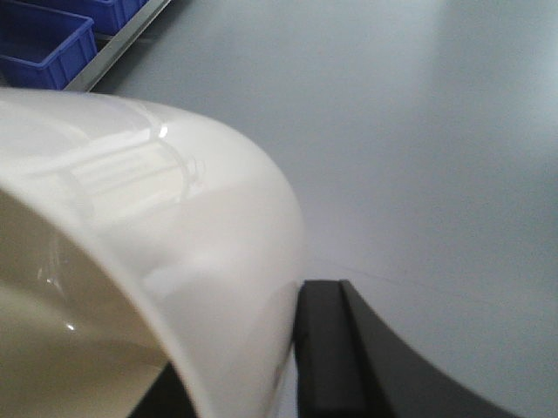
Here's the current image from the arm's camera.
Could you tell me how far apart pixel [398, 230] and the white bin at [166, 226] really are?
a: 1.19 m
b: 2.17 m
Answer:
a
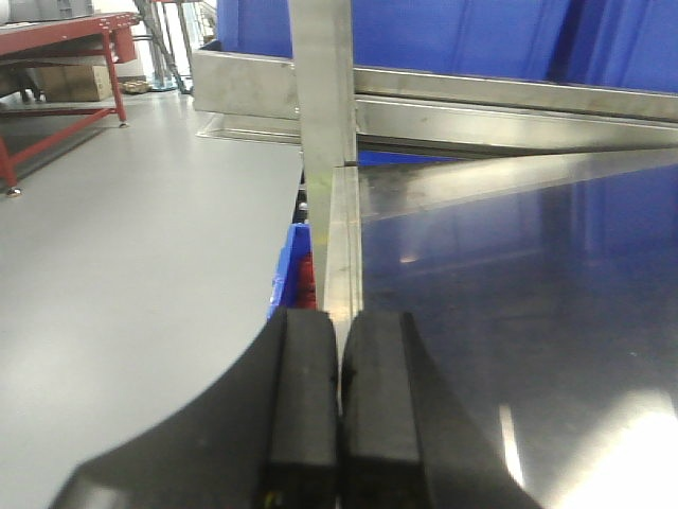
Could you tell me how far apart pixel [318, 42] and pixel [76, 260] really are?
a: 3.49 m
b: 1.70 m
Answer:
b
